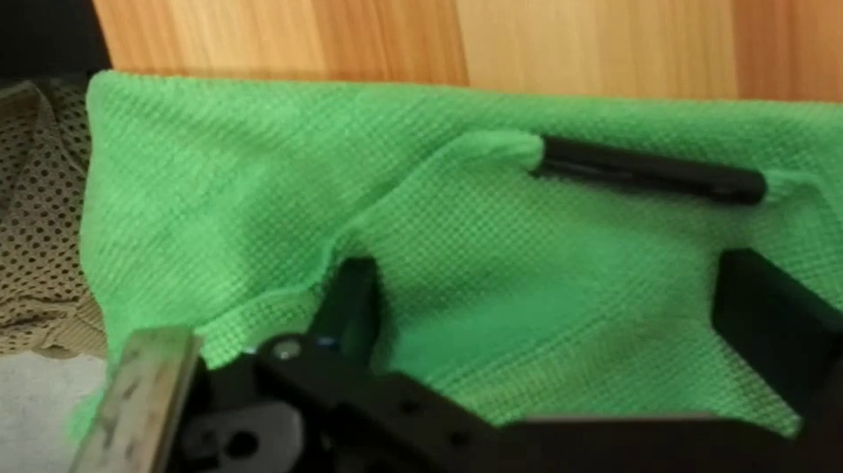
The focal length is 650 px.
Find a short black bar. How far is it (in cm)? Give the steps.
Pixel: (649, 170)
Edge pixels: (543, 155), (766, 190)
Apparent span = √((766 − 543)² + (190 − 155)²) = 226 px
Real span ≈ 5.2 cm
Depth = focal length × real span / apparent span = 650 × 5.2 / 226 = 15.0 cm
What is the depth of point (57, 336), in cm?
69.3
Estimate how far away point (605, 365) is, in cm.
16.0
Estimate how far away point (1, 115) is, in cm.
65.2
